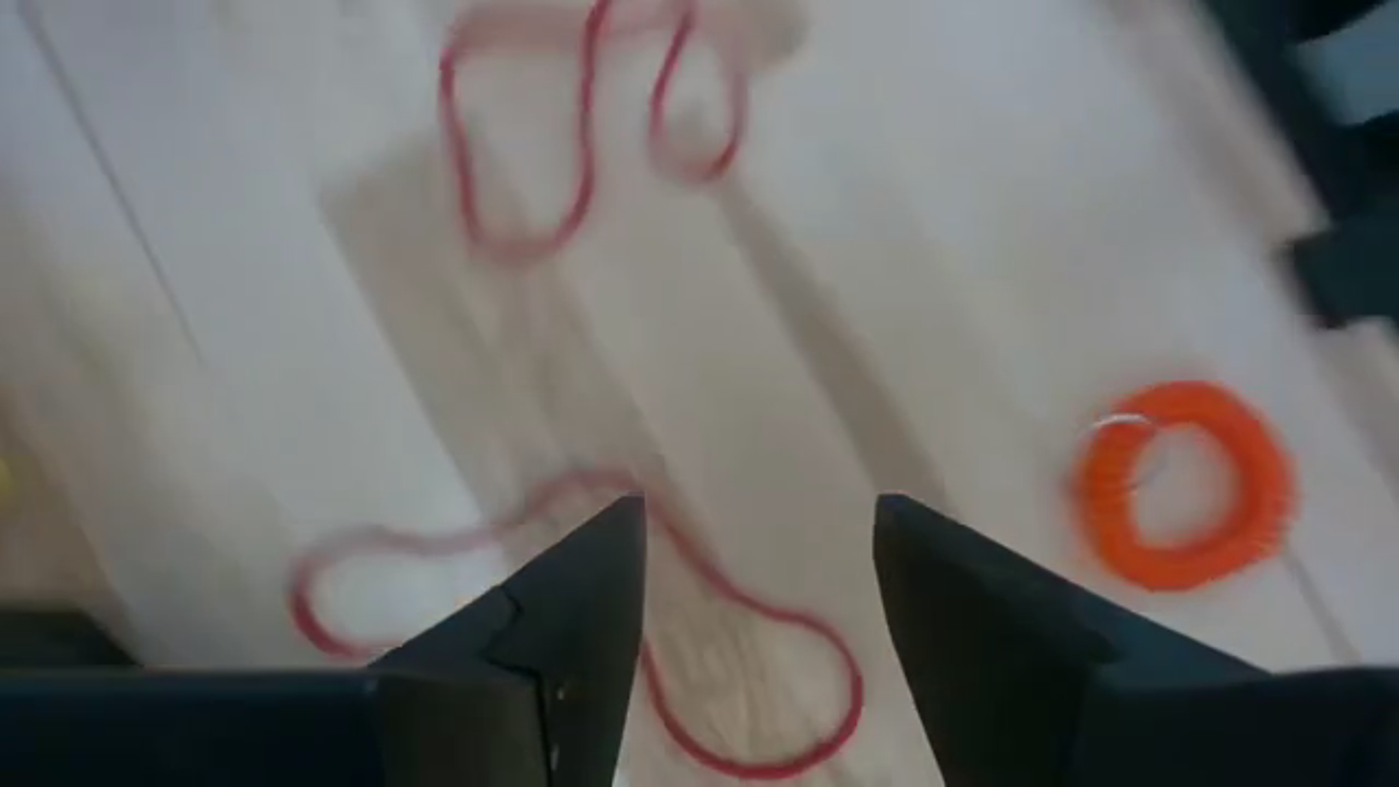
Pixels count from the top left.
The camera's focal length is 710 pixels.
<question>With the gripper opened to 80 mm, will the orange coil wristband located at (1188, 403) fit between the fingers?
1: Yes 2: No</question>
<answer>1: Yes</answer>
